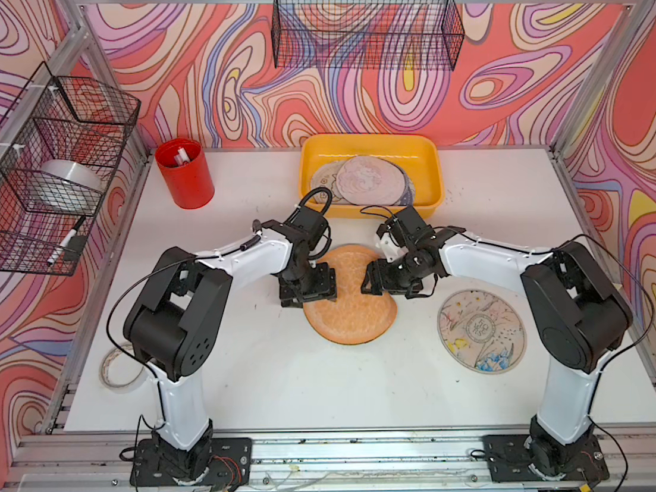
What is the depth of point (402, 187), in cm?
111.6
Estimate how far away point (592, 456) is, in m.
0.75
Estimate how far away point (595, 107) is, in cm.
110.8
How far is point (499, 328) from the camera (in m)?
0.90
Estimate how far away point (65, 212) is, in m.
0.77
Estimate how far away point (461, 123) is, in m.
1.20
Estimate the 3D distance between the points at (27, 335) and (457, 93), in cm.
108.1
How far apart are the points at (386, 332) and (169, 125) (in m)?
0.80
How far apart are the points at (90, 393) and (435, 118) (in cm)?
101.3
